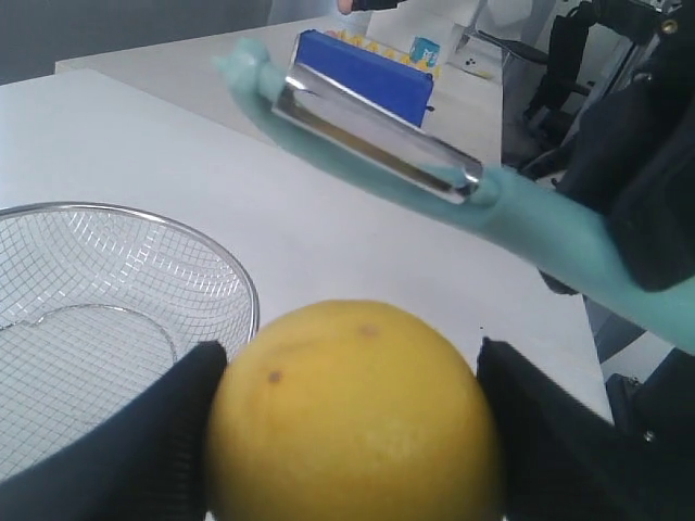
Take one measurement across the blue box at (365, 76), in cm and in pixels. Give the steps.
True size ≈ 26.8 cm
Edge pixels: (297, 50), (428, 101)
Size in the image = √((428 - 297)² + (101 - 50)²) = 141 px
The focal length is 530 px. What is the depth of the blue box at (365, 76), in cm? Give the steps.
Distance from the camera = focal length · true size / size in the image = 530 · 26.8 / 141 = 100.7 cm
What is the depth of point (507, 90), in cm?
279.1
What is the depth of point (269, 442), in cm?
8.6
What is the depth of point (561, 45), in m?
2.588
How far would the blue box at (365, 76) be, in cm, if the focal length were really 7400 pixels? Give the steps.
Distance from the camera = focal length · true size / size in the image = 7400 · 26.8 / 141 = 1406.5 cm
